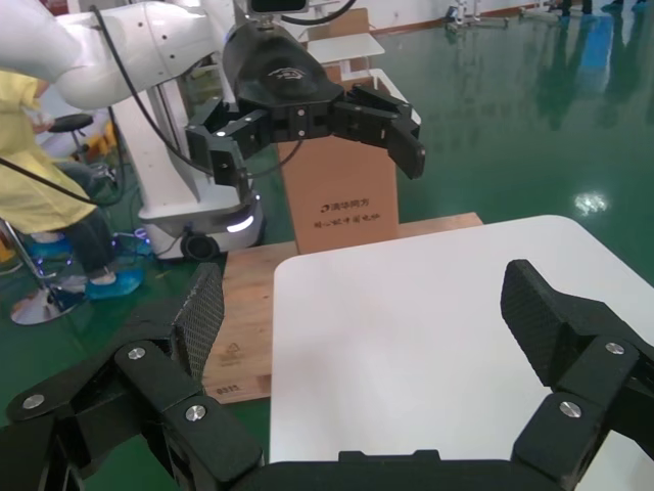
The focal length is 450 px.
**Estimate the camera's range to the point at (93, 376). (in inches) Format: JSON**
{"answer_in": 3.8}

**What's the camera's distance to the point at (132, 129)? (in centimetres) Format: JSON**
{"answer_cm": 162.1}

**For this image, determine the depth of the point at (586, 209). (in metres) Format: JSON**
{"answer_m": 1.880}

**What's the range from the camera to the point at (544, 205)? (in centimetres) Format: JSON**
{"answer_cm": 193.0}

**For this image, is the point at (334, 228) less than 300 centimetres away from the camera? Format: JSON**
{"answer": true}

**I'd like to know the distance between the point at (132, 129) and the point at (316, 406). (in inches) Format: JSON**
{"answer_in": 56.6}

